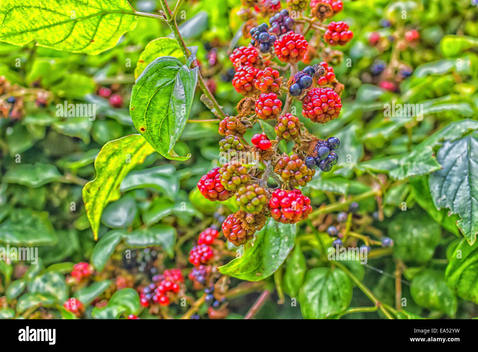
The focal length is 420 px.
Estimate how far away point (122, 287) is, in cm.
25.2
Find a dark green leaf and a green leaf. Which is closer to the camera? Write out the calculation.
Dark green leaf: at (163, 103), depth ≈ 15.4 cm
Green leaf: at (112, 173), depth ≈ 18.2 cm
Comparison: 15.4 < 18.2
Closer: dark green leaf
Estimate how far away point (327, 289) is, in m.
0.208
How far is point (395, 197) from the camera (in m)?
0.218
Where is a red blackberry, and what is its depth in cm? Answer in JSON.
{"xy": [289, 206], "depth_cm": 14.3}
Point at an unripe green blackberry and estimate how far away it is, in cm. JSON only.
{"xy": [294, 170], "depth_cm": 14.7}
